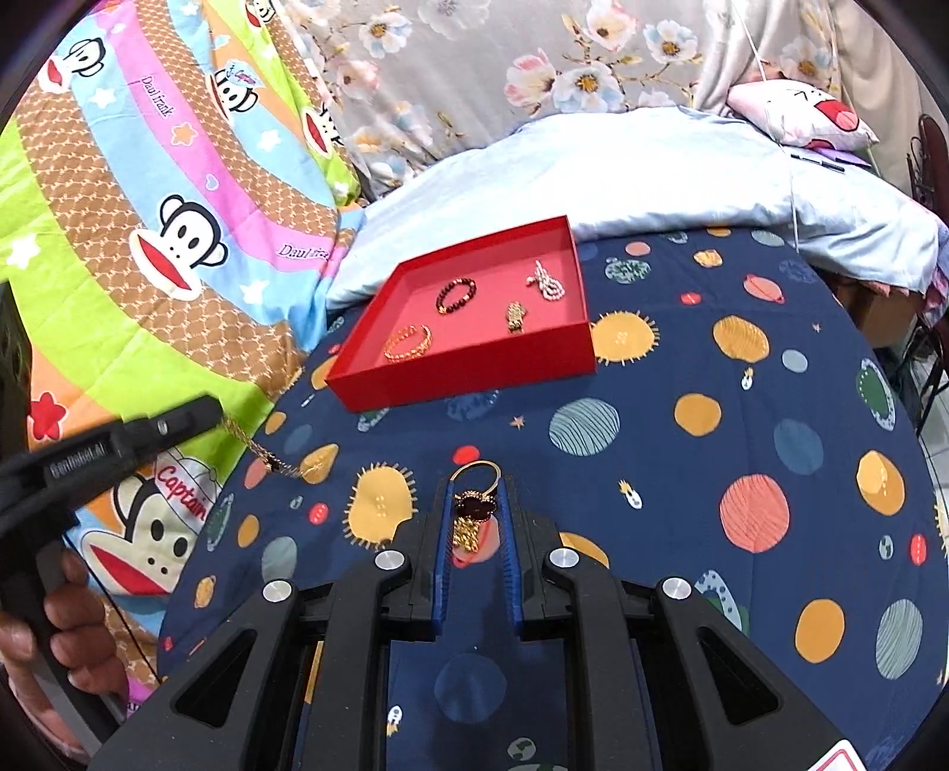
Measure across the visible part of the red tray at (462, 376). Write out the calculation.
True size ~ 25.5 cm
Edge pixels: (347, 338), (585, 293)
Apparent size = sqrt((585 - 347)**2 + (338 - 293)**2) = 242 px
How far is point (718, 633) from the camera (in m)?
0.05
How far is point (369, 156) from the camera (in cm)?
103.8
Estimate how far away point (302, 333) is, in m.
0.53
